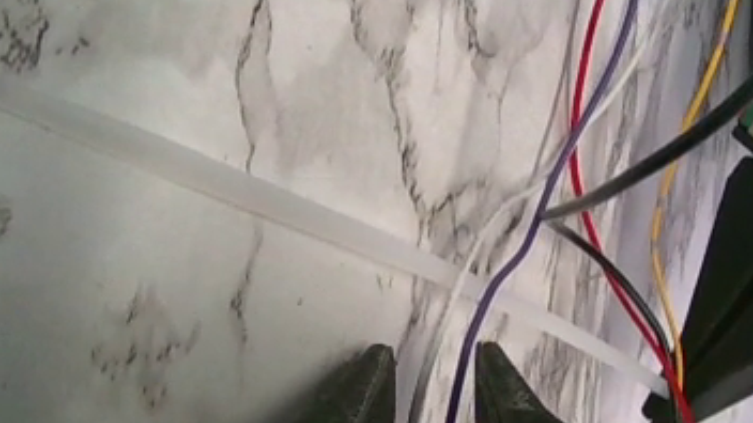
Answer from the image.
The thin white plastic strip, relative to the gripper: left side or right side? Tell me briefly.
Left, judging by the image.
